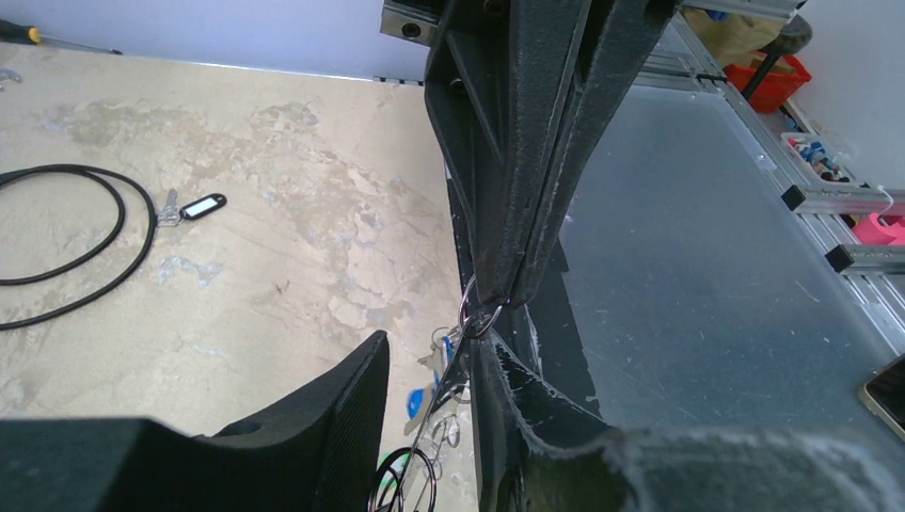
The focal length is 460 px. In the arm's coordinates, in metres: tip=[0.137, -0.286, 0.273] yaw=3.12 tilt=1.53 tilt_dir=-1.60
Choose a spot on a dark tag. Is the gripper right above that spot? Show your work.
Dark tag: at (191, 207)
Where the gripper would land: (396, 506)
Error right in the image ≈ -0.235 m
Error up in the image ≈ 0.268 m
Image right, in the arm's axes = (cos(yaw), sin(yaw)) = (cos(3.12), sin(3.12)) = (-1.000, 0.022)
Image up, in the arm's axes = (-sin(yaw), cos(yaw)) = (-0.022, -1.000)
Move = error right × image right + error up × image up = -0.235 × (-1.000, 0.022) + 0.268 × (-0.022, -1.000) = (0.229, -0.273) m
Goal = tip + move = (0.137, -0.286) + (0.229, -0.273) = (0.366, -0.559) m
Length of the move = √(0.229² + (-0.273)²) = 0.356 m
Lined up (within 0.02 m)? 0.356 ≥ 0.02, so no
